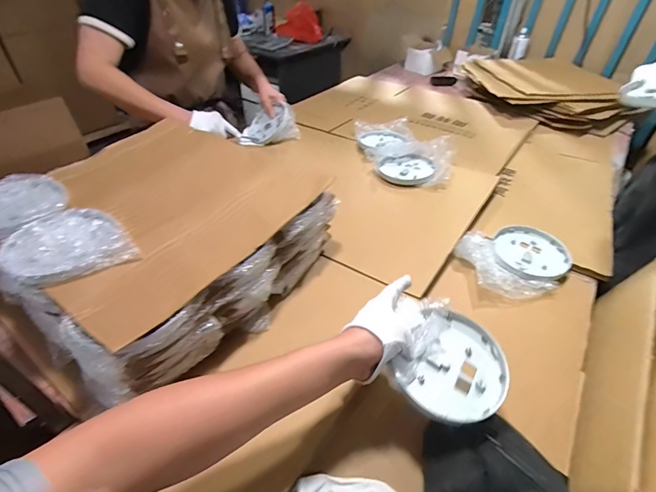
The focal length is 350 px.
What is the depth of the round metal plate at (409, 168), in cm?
90.9
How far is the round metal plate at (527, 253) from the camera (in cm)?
69.3
